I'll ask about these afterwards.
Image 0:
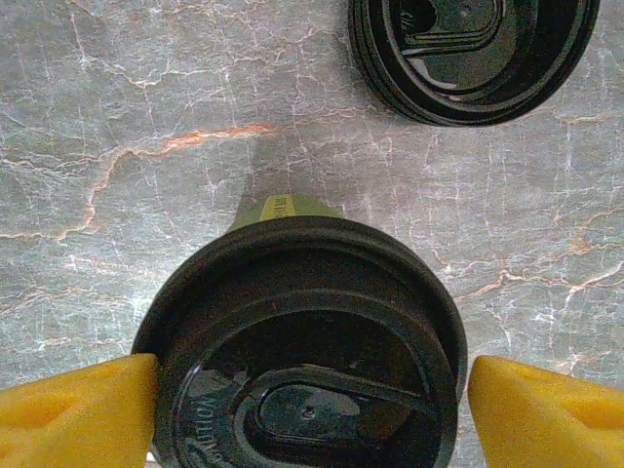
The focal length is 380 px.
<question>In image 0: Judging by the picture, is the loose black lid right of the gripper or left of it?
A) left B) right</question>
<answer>B)</answer>
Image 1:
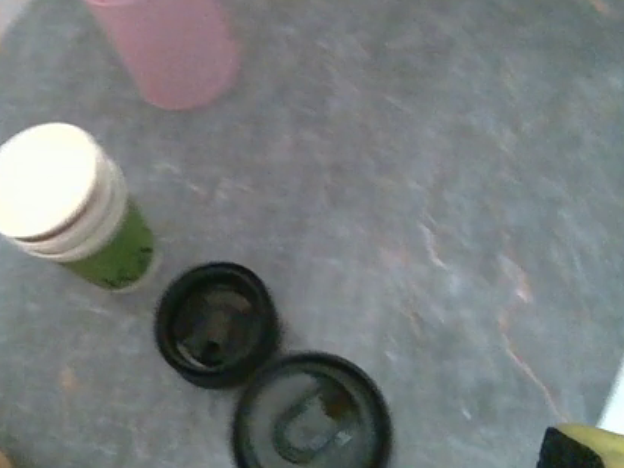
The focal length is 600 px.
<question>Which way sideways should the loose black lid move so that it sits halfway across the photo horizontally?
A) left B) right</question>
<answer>B)</answer>
